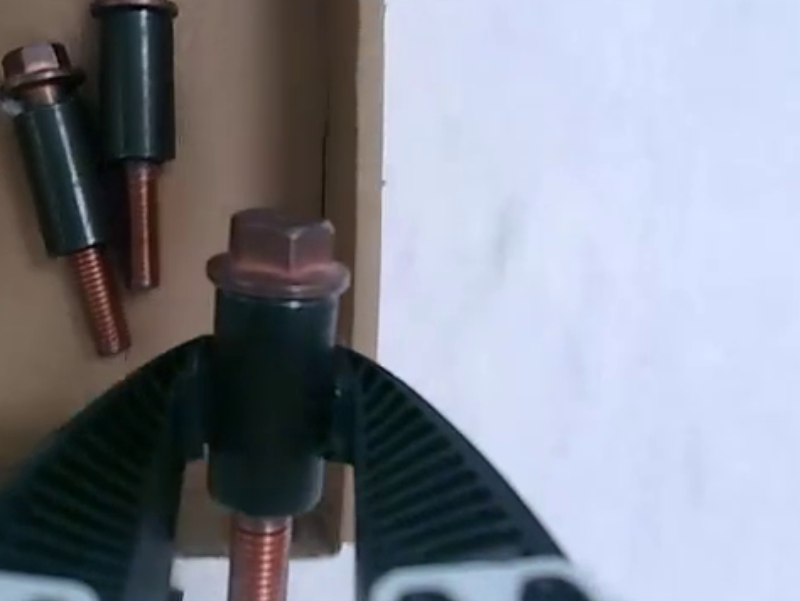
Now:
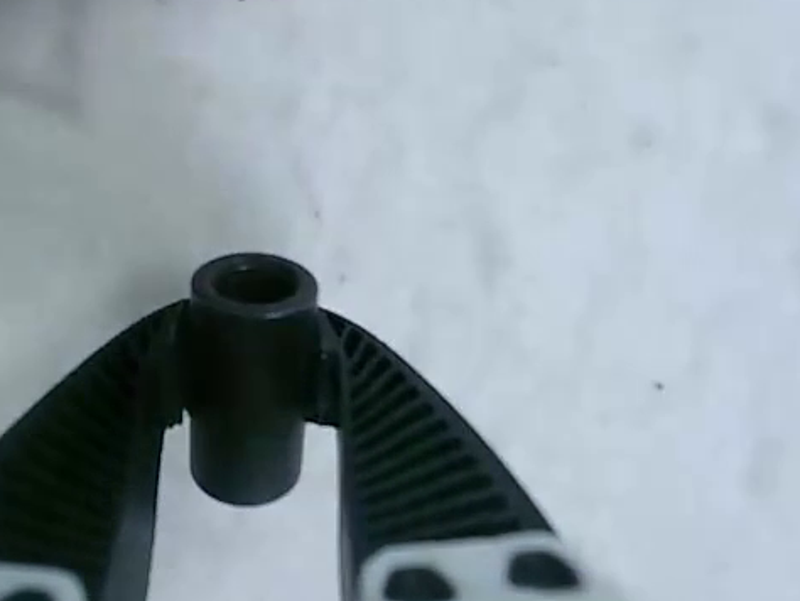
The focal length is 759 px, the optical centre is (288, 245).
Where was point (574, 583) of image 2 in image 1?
on the gripper
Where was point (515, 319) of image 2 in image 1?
out of view
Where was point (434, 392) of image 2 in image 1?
on the gripper
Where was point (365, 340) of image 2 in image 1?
on the gripper
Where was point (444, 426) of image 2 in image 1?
on the gripper
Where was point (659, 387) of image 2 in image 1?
out of view
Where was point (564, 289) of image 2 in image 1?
out of view
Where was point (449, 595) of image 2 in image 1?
on the gripper
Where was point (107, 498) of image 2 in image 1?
on the gripper
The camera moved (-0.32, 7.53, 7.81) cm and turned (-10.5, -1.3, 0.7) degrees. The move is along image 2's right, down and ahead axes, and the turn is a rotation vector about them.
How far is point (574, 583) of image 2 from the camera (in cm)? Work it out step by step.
Match in image 1: it moves with the camera, so can't triangulate
Depth ≈ 7.8 cm
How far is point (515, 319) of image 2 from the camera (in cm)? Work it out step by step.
Match in image 1: out of view, so can't triangulate
Depth ≈ 14.8 cm
